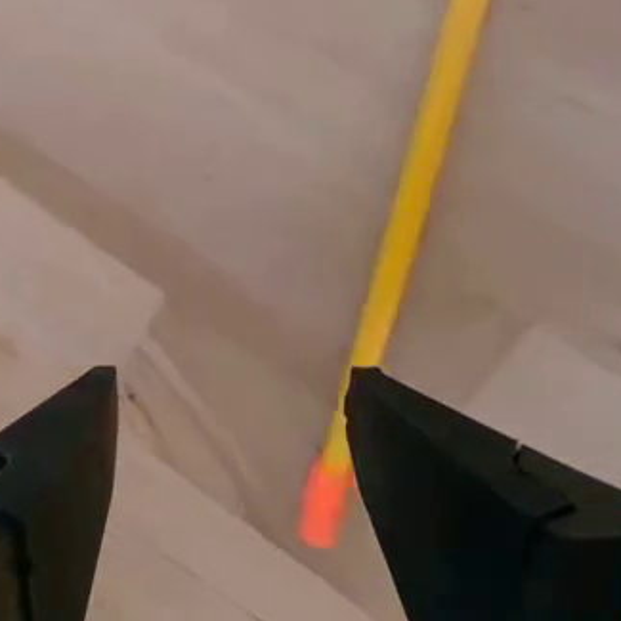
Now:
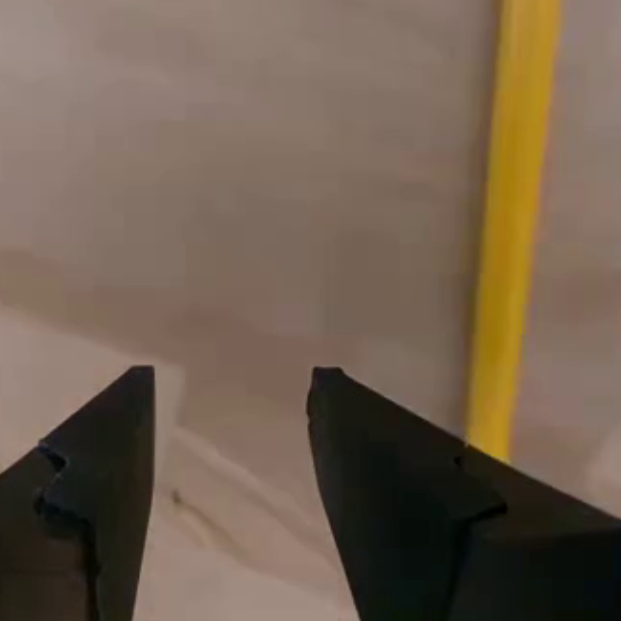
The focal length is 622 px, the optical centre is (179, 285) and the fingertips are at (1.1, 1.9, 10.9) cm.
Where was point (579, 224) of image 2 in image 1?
[458, 253]
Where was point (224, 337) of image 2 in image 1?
[199, 273]
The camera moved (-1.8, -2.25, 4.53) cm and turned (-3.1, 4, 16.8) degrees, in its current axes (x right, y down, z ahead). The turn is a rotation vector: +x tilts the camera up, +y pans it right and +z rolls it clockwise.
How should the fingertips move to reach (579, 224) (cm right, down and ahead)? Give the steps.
Same point in image 1: (458, 253)
Lens distortion: small
Corrected for the turn = (458, 253) rotated by (3.1, -4, -16.8) degrees = (384, 149)
Parallax in x = 384 − 579 = -195 px
Pixels from centre = 384 − 179 = 205 px
Depth = (focal length × move right − pixels from centre × move ahead) ÷ parallax = (622 × (-1.8) − 205 × 4.53) ÷ (-195) = (-1119.6 − 928.65) ÷ (-195) = -2048.25 ÷ (-195) = 10.5 cm
Right of the camera = (x − centre x) × depth ÷ focal length = (579 − 179) × 10.5 ÷ 622 = 6.8 cm
Down from the camera = (y − centre y) × depth ÷ focal length = (224 − 285) × 10.5 ÷ 622 = -1.0 cm
From the fingertips = (right, down, depth) − fingertips = (6.8, -1.0, 10.5) − (1.1, 1.9, 10.9) = (5.7, -2.9, -0.4) cm
Is that point where the fingertips would close? no
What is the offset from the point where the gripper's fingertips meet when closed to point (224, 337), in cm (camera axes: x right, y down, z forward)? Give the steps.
Same point in image 1: (199, 273)
Lens distortion: small
Corrected for the turn = (199, 273) rotated by (3.1, -4, -16.8) degrees = (147, 241)
Parallax in y = 241 − 337 = -96 px
Pixels from centre = 241 − 285 = -44 px
Depth = (focal length × move down − pixels from centre × move ahead) ÷ parallax = (622 × (-2.25) − (-44) × 4.53) ÷ (-96) = (-1399.5 − (-199.32)) ÷ (-96) = -1200.18 ÷ (-96) = 12.5 cm
Right of the camera = (x − centre x) × depth ÷ focal length = (224 − 179) × 12.5 ÷ 622 = 0.9 cm
Down from the camera = (y − centre y) × depth ÷ focal length = (337 − 285) × 12.5 ÷ 622 = 1.0 cm
From the fingertips = (right, down, depth) − fingertips = (0.9, 1.0, 12.5) − (1.1, 1.9, 10.9) = (-0.2, -0.9, 1.6) cm
Is that point where the fingertips would close? no
